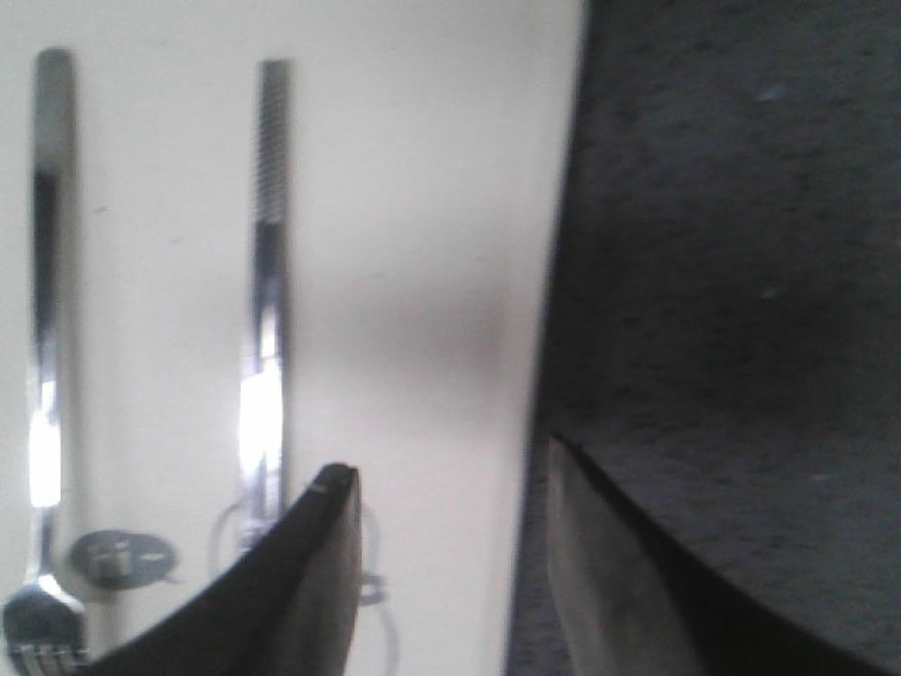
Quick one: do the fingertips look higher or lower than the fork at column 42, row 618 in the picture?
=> higher
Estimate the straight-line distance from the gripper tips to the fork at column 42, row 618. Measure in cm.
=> 14.2 cm
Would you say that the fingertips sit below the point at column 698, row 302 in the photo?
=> yes
